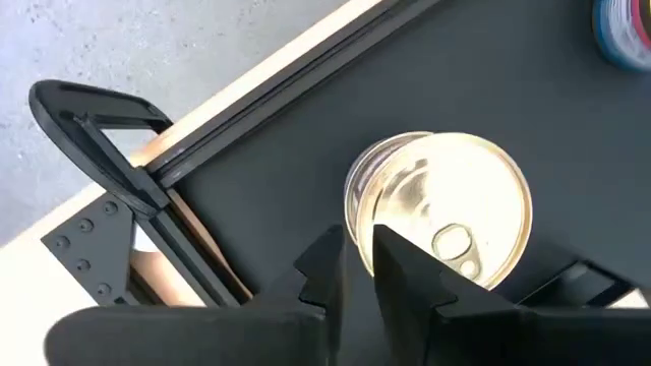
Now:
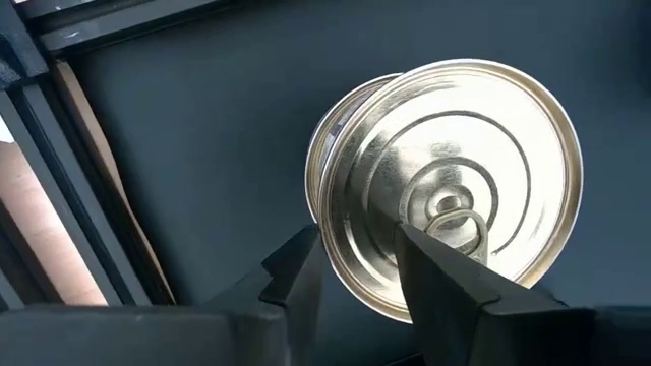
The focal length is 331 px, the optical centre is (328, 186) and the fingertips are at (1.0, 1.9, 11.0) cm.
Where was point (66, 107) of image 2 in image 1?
[180, 217]
